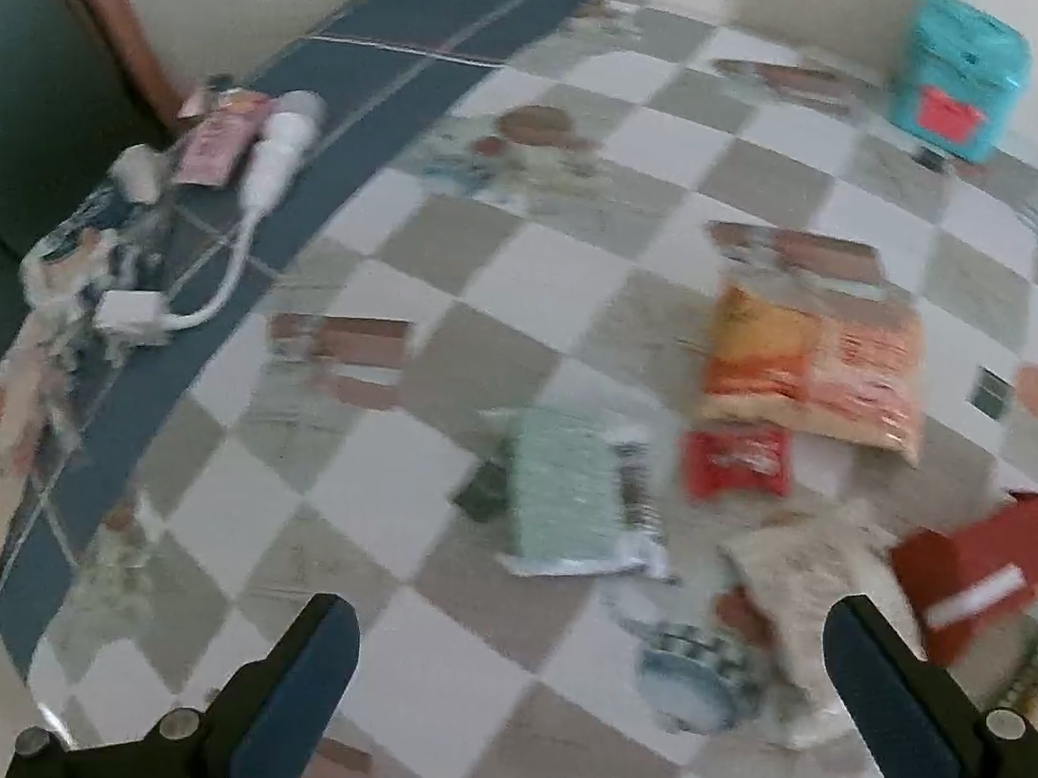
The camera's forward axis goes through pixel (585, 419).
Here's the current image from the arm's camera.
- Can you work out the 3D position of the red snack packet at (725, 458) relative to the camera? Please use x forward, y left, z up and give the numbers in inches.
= (9.0, -2.1, -0.3)
